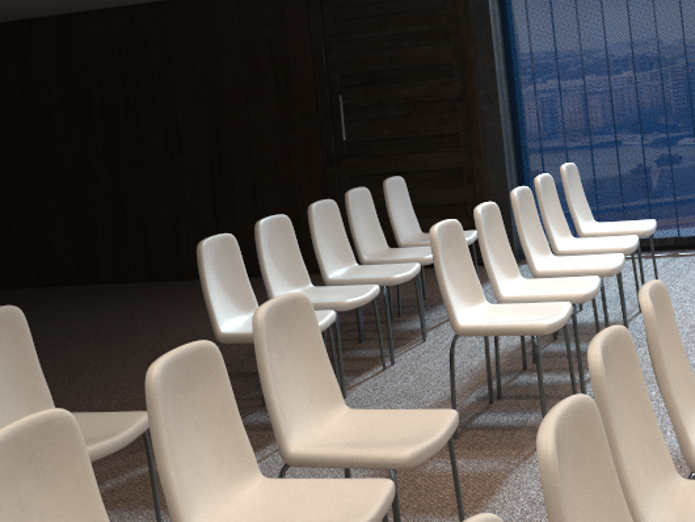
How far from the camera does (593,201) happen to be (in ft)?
29.9

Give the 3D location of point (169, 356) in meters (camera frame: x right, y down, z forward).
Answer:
(-0.47, 0.24, 3.26)

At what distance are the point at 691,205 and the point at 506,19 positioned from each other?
207 cm

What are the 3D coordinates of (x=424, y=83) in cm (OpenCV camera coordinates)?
(61, -142, 926)

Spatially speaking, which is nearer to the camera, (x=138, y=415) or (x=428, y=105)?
(x=138, y=415)

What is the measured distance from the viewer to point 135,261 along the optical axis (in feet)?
34.9

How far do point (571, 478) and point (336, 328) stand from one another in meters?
3.69

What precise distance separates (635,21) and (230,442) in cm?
626

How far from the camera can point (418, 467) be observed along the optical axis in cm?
489

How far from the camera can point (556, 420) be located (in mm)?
2269

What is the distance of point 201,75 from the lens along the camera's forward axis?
10035mm

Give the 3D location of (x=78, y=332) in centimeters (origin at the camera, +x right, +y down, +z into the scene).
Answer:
(-190, 47, 867)

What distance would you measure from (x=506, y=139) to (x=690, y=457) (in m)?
6.17

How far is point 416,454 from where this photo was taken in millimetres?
3573

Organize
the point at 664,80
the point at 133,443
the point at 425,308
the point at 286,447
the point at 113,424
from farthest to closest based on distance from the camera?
the point at 664,80 → the point at 425,308 → the point at 133,443 → the point at 113,424 → the point at 286,447

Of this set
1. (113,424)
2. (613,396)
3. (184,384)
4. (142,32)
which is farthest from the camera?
(142,32)

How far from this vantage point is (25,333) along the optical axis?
450 centimetres

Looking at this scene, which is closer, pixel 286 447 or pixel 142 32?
pixel 286 447

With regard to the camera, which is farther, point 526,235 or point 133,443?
point 526,235

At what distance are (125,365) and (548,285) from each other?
2877mm

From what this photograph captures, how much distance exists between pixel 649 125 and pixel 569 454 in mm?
6856

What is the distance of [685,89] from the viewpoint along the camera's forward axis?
8642 mm

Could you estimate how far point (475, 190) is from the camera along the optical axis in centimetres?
926
